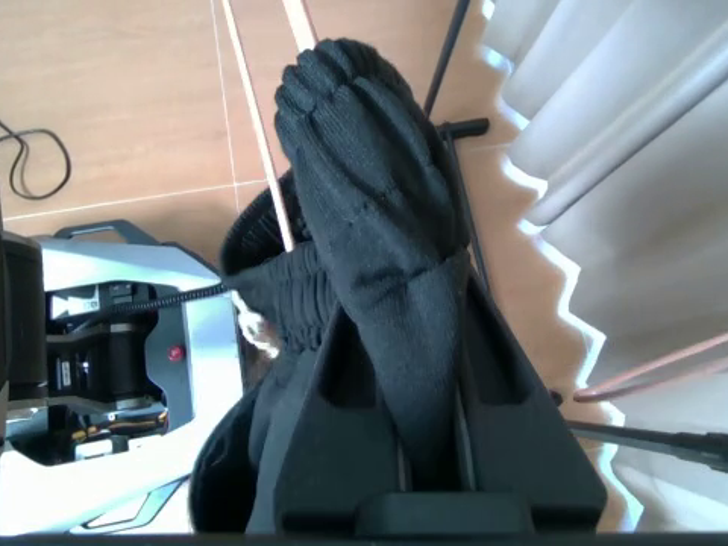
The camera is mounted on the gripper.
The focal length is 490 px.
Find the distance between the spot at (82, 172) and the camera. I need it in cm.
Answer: 131.8 cm.
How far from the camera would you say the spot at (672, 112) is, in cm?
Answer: 80.0 cm.
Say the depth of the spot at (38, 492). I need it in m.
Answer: 0.885 m.
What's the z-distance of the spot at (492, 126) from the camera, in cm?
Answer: 134.7 cm.
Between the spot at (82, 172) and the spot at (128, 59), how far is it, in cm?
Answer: 34.9 cm.
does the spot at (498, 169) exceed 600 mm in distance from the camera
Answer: Yep.
